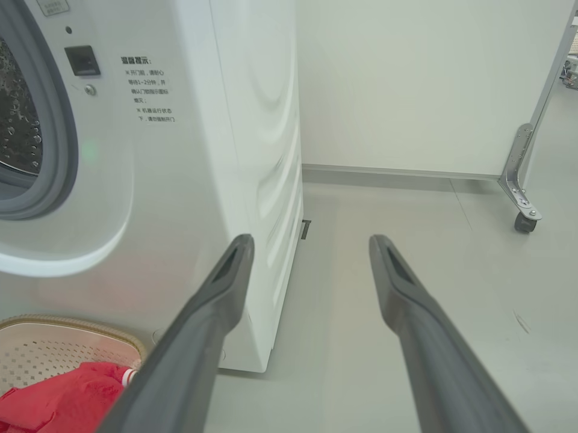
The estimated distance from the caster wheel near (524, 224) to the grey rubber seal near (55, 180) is ninety centimetres.
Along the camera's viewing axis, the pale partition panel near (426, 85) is seventy-four centimetres out.
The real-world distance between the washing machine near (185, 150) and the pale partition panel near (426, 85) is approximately seventy centimetres.
